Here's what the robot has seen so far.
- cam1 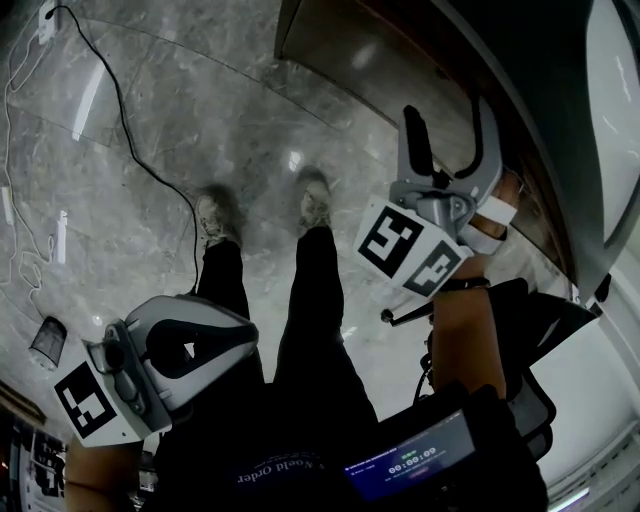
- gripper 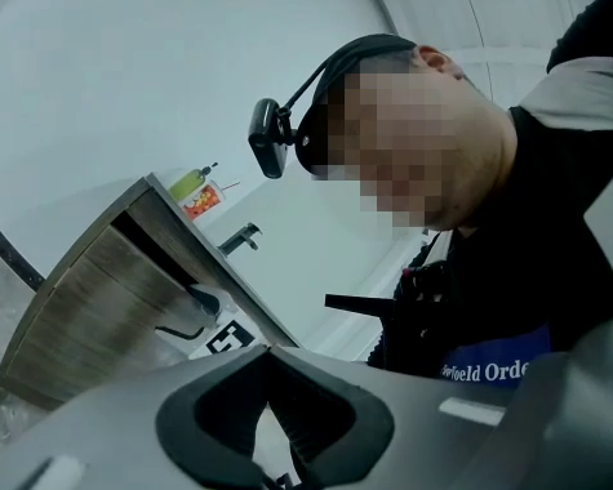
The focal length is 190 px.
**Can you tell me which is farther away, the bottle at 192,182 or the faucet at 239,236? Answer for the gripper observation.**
The faucet.

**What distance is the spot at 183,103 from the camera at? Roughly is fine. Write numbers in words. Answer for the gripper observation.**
Fifty-five centimetres.

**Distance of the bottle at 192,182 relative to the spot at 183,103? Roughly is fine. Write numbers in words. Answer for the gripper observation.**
Thirty-four centimetres.

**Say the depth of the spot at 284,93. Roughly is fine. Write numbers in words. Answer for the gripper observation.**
Seventy-nine centimetres.

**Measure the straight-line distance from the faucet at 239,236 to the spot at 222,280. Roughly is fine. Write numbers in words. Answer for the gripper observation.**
Forty-four centimetres.

